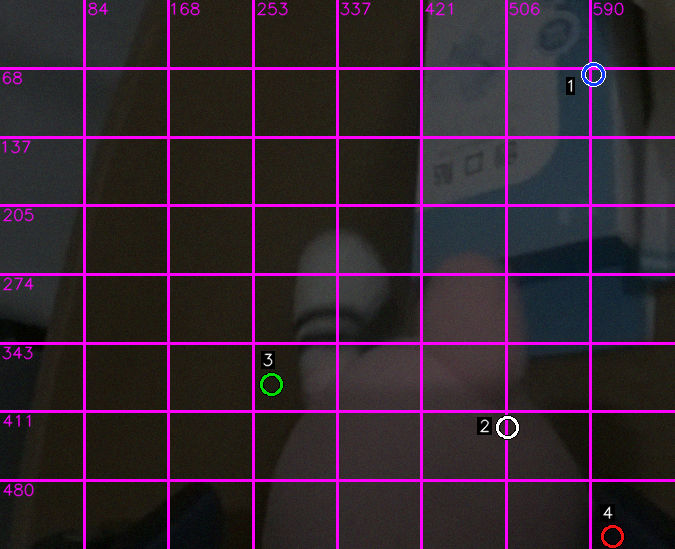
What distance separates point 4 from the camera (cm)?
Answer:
10.8
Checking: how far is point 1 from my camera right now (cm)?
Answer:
18.6
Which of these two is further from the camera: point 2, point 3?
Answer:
point 3
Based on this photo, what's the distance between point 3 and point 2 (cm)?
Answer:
9.4
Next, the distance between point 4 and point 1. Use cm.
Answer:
12.5
